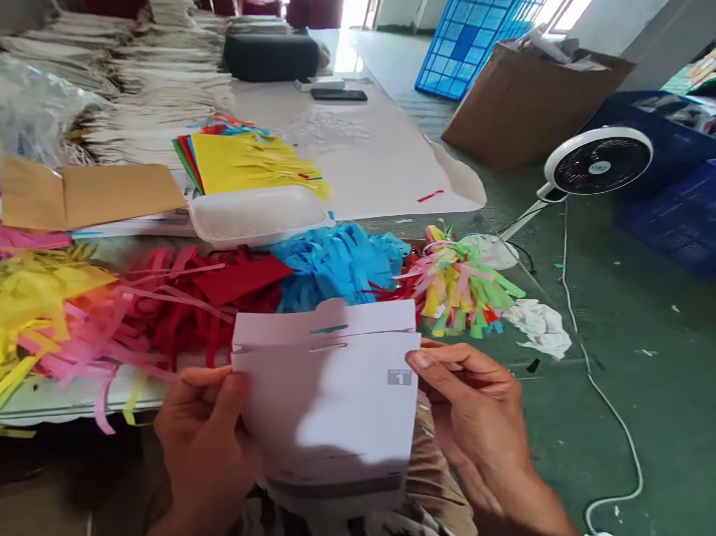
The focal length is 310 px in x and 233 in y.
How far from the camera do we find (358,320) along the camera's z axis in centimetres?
24.4

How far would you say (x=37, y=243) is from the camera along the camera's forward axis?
1.313 feet

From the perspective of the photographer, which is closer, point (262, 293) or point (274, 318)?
point (274, 318)

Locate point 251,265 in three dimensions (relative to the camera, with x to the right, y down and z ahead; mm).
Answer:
(-146, -6, 416)

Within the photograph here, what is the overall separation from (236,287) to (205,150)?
0.974ft

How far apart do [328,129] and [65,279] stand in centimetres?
70.0

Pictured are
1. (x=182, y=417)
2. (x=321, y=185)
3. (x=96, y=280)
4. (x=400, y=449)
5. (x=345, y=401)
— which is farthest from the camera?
(x=321, y=185)

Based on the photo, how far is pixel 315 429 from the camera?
0.266 meters

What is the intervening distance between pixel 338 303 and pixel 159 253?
1.147 feet

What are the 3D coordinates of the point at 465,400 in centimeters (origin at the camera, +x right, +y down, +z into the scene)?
(7.8, 13.0, 24.3)

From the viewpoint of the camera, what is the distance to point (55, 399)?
28.4cm

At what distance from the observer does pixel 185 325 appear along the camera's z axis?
1.110 feet

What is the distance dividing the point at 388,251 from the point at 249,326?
321 mm

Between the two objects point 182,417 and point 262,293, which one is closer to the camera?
point 182,417

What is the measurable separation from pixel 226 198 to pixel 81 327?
29.9 centimetres

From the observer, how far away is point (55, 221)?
36.6cm

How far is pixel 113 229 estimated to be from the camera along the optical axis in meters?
0.439

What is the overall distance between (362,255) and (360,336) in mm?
230

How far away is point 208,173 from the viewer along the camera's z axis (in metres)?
0.476

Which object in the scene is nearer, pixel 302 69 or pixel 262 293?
pixel 262 293

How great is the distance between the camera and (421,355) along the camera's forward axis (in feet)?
0.862

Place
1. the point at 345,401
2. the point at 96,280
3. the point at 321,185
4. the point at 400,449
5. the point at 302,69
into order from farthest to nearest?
the point at 302,69, the point at 321,185, the point at 96,280, the point at 400,449, the point at 345,401

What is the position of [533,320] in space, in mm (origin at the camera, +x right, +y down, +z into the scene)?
(229, 93, 459)
